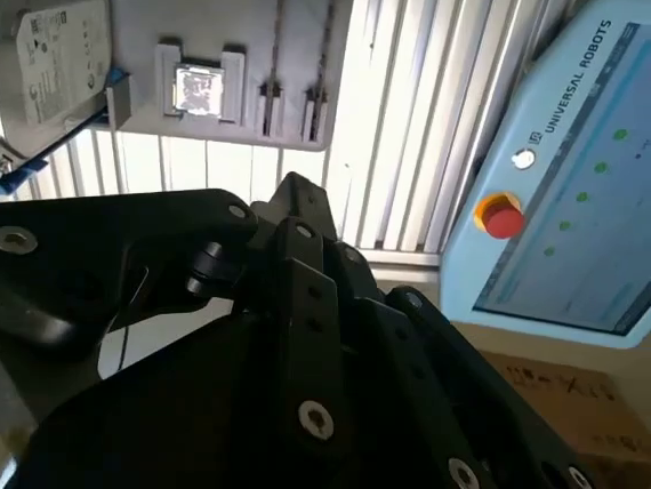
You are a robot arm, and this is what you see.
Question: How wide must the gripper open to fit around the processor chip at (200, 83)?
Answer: 3.5 centimeters

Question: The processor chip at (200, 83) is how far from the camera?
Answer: 33.6 centimeters

